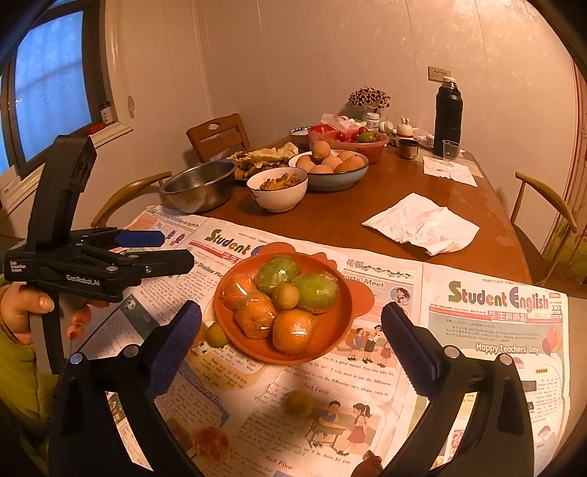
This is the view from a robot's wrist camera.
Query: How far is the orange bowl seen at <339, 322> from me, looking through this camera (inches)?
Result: Maybe 8.3 in.
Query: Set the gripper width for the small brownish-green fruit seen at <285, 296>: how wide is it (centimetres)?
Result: Around 2.5 cm, I'd say.
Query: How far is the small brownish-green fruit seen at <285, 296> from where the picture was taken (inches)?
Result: That's 7.8 in.
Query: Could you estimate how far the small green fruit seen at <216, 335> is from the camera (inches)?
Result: I'd say 7.9 in.
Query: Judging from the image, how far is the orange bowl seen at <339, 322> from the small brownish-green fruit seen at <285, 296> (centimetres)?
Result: About 6.3 cm apart.
